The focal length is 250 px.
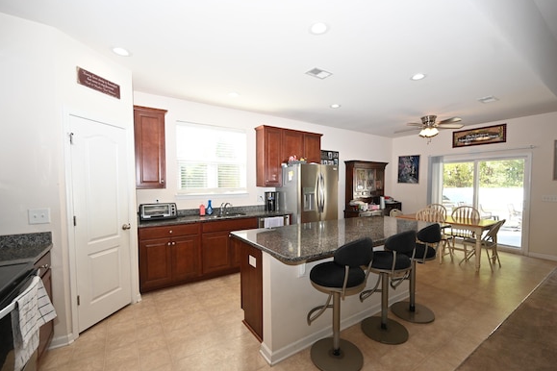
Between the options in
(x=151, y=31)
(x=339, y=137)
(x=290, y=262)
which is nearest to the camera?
(x=290, y=262)

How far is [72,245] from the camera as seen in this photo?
235cm

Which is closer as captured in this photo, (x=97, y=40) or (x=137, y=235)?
(x=97, y=40)

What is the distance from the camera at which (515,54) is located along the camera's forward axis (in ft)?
7.89

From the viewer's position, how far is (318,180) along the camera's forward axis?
14.9 ft

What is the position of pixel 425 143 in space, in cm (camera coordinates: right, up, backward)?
(375, 105, -619)

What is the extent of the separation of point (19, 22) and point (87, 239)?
1902 mm

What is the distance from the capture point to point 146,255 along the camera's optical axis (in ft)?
10.5

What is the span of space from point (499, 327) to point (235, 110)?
4.51 m

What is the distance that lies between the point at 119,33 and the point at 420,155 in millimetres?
6506

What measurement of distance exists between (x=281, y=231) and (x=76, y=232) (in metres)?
1.93

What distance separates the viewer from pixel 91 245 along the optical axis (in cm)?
253

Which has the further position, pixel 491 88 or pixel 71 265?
pixel 491 88

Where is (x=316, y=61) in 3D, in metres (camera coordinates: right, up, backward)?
(0.41, 1.31, -2.67)

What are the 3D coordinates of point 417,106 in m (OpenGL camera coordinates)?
(2.31, 1.31, -4.06)

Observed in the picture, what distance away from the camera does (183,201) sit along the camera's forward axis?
4.07 metres

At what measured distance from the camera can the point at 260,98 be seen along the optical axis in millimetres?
3860

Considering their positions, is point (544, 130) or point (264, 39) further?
point (544, 130)

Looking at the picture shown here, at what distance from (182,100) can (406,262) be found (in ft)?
12.6

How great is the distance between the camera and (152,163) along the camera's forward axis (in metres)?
3.51

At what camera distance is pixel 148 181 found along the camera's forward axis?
3.49 metres

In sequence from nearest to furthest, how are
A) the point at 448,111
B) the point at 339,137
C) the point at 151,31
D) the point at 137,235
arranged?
1. the point at 151,31
2. the point at 137,235
3. the point at 448,111
4. the point at 339,137

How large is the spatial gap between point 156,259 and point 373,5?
352 cm
